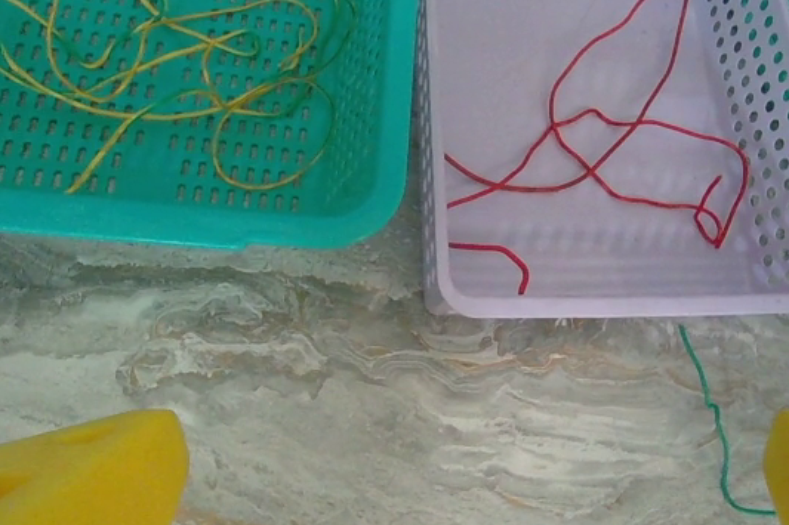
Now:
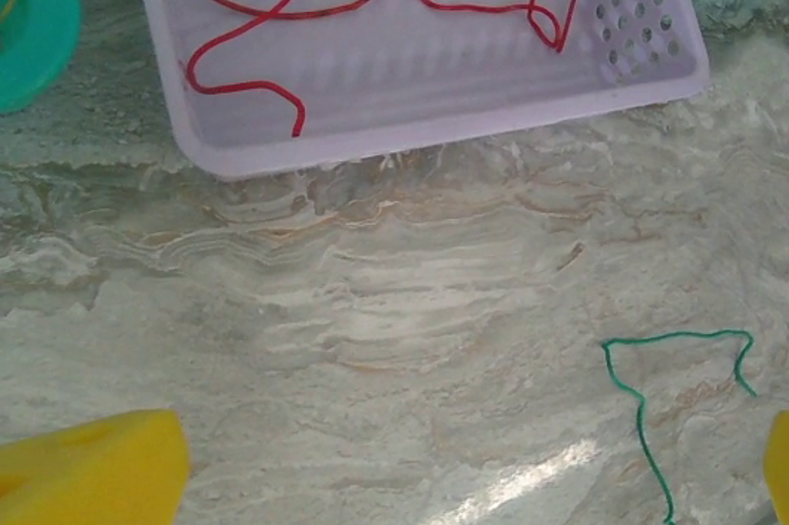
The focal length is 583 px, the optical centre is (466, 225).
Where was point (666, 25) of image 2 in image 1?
out of view
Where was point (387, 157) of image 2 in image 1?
[565, 318]
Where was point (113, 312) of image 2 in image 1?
[329, 405]
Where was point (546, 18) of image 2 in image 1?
[711, 219]
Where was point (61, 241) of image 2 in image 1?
[305, 339]
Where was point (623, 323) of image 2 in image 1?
[757, 513]
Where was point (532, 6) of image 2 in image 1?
[700, 208]
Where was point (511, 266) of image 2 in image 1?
[656, 435]
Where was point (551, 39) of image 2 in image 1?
[712, 236]
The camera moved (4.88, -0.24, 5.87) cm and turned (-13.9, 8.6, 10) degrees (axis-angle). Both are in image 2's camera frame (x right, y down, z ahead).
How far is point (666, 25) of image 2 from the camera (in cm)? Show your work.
Same point in image 1: out of view, so can't triangulate
Estimated depth ≈ 31.5 cm
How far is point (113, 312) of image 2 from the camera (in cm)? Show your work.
Same point in image 1: (329, 405)
Lens distortion: small
Corrected for the turn = (329, 405) rotated by (13.9, -8.6, -10) degrees = (264, 291)
Parallax in x = 264 − 113 = 151 px
Pixels from centre = 264 − 466 = -202 px
Depth = (focal length × move right − pixels from centre × move ahead) ÷ parallax = (583 × 4.88 − (-202) × 5.87) ÷ 151 = (2845.04 − (-1185.74)) ÷ 151 = 4030.78 ÷ 151 = 26.7 cm
